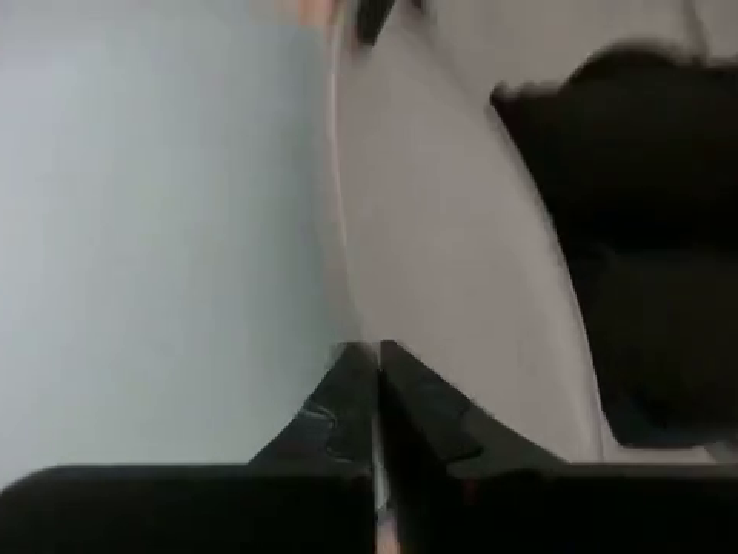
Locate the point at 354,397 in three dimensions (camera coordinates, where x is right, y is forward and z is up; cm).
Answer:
(-0.2, 7.7, -1.9)

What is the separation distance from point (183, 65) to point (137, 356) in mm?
134

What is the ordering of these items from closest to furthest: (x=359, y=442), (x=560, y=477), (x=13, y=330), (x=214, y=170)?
(x=560, y=477)
(x=359, y=442)
(x=13, y=330)
(x=214, y=170)

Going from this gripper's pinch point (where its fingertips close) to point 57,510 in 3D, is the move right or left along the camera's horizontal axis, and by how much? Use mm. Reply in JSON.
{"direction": "left", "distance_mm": 23}

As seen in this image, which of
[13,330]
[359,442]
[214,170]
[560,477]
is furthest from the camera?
[214,170]

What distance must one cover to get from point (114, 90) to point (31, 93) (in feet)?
0.106

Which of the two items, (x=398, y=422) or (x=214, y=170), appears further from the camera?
(x=214, y=170)

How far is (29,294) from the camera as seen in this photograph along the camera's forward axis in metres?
0.181

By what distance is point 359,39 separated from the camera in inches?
7.28

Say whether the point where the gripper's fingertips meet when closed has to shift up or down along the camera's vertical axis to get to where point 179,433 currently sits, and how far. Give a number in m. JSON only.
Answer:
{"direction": "down", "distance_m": 0.044}

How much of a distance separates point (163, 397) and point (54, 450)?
4.3 centimetres

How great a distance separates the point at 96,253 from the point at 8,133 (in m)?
0.058

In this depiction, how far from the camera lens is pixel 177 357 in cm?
20.2

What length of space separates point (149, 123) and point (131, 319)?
0.284 ft

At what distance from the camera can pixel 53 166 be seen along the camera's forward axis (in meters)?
0.191

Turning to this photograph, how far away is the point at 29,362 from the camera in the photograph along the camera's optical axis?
176 mm

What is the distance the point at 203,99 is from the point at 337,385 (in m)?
0.190

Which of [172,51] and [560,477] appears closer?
[560,477]

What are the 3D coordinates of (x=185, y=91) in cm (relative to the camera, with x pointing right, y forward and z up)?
(-8.5, 22.3, 8.5)

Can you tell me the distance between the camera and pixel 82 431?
0.593ft

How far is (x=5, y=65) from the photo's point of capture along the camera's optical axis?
19.0cm

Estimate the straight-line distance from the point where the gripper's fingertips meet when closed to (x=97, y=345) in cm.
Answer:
13.6

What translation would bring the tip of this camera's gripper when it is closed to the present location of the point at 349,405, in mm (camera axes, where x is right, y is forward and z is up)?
(-4, -35, 1)

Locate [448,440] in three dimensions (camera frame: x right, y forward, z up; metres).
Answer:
(0.010, 0.066, -0.021)

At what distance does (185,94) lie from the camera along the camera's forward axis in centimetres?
22.3

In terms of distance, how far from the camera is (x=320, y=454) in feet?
0.198

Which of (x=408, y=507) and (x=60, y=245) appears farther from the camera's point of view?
(x=60, y=245)
